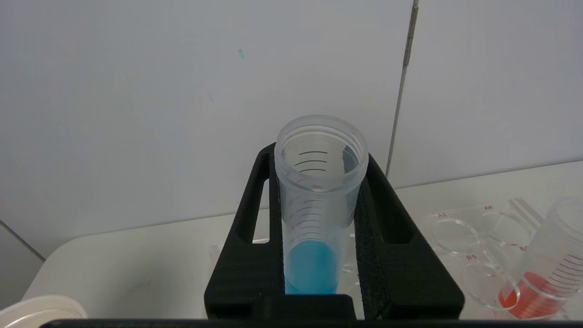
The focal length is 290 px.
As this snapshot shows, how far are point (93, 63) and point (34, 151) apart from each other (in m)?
0.109

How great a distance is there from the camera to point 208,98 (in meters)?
0.243

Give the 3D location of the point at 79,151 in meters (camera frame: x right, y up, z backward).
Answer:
(-0.187, 0.009, -0.260)

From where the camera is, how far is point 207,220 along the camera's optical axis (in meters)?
0.332

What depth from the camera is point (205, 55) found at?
221 millimetres

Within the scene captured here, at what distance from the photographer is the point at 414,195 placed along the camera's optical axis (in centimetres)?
33.4

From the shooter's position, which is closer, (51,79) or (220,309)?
(220,309)

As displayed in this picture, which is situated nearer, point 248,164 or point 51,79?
point 51,79

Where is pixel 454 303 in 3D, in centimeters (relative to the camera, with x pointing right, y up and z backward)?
(3.5, -3.0, -6.1)

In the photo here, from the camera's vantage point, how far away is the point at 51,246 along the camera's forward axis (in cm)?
33.5

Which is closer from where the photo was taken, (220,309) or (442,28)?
(220,309)

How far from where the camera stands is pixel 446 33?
235mm

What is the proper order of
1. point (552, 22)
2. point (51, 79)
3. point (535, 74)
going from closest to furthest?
point (51, 79)
point (552, 22)
point (535, 74)

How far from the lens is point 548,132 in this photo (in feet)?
1.071

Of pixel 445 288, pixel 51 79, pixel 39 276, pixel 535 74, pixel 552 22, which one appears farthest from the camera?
pixel 39 276

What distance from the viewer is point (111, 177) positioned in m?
0.282

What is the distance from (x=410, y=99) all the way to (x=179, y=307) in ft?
0.931

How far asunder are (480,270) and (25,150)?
39.3 centimetres

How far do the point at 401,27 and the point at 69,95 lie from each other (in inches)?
10.41

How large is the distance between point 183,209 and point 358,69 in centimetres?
22.8

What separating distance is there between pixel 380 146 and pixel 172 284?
0.810ft

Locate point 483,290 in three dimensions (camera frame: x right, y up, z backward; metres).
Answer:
(0.143, -0.095, -0.214)

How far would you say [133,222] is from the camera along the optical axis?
1.063 ft
